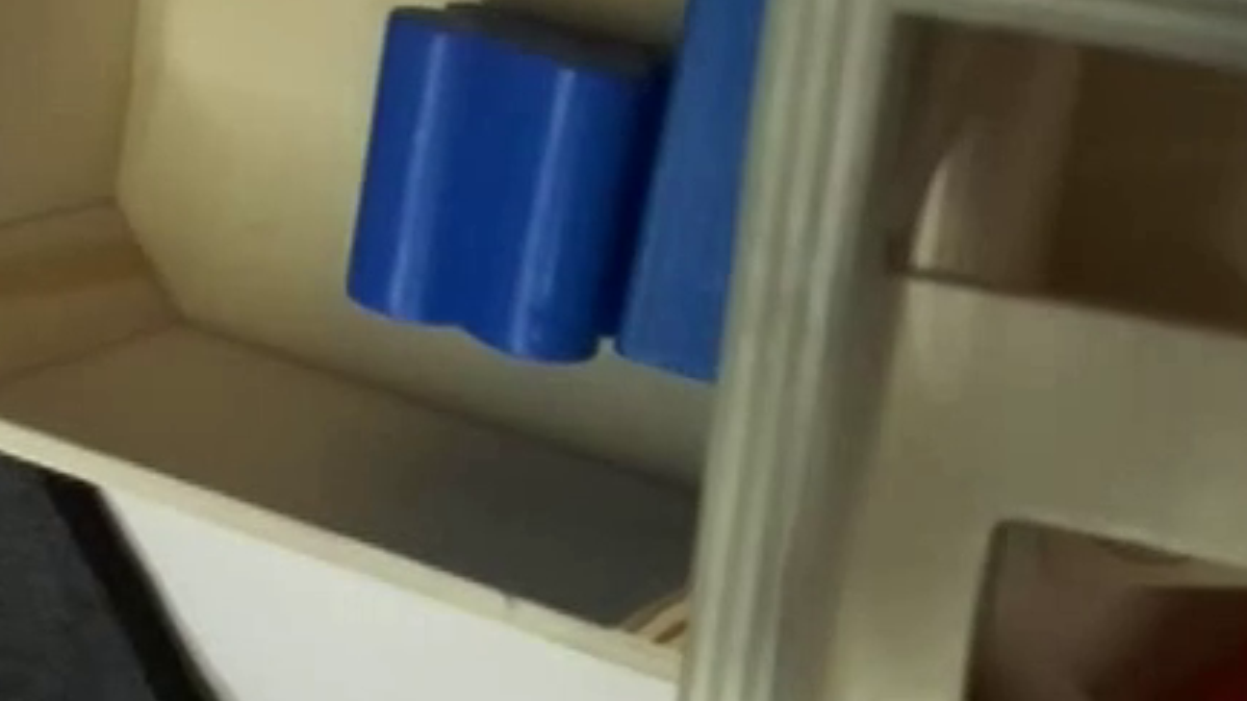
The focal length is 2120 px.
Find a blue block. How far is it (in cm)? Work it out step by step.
Location: (509, 160)
Edge pixels: (465, 330), (535, 20)
Size in the image = √((535 - 465)² + (330 - 20)²) = 318 px
True size ≈ 4.3 cm
Depth = focal length × true size / size in the image = 2120 × 4.3 / 318 = 28.7 cm
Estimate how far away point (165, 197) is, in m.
0.333
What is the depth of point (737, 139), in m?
0.280
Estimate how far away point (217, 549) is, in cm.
35.4
